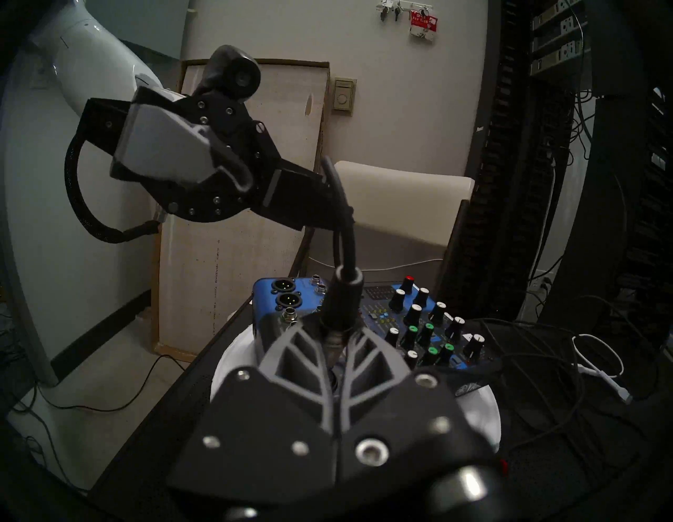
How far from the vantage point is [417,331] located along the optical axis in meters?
0.200

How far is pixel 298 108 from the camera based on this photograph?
2.959 ft

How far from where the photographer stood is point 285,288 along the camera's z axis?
0.767 ft

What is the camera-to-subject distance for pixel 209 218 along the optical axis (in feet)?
0.553

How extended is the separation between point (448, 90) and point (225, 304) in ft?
4.045

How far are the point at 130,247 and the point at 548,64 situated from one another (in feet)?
5.905

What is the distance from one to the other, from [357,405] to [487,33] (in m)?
1.310

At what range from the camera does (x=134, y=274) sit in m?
1.164

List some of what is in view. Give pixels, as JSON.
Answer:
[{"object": "aux cable", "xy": [340, 302]}]

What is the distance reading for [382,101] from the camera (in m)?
0.963

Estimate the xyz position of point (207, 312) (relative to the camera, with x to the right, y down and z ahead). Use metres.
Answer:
(-0.523, 0.237, 1.032)

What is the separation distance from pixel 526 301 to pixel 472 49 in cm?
111.9

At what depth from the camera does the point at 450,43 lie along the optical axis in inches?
33.59

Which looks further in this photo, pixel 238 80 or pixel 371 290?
pixel 371 290

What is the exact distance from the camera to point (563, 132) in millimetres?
799

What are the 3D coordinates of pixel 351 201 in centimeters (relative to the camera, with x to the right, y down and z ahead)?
(6.2, -18.2, 86.0)

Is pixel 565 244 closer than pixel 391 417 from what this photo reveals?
No

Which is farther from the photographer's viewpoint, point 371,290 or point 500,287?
point 500,287
